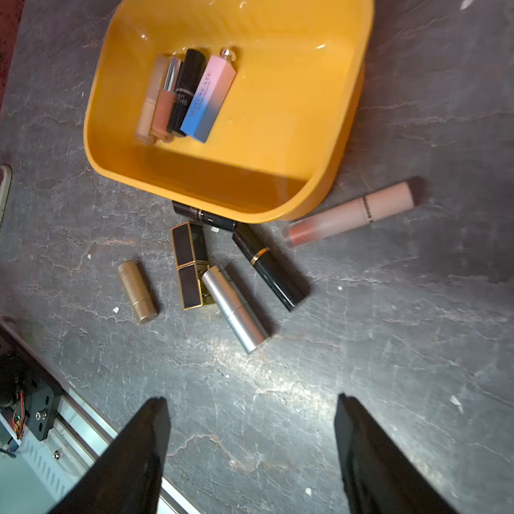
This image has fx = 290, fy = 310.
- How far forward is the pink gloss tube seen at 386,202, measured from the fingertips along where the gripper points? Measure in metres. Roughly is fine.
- 0.13m.
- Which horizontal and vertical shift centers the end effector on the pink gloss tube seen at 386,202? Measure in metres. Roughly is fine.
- Shift it 0.09m to the right and 0.03m up.
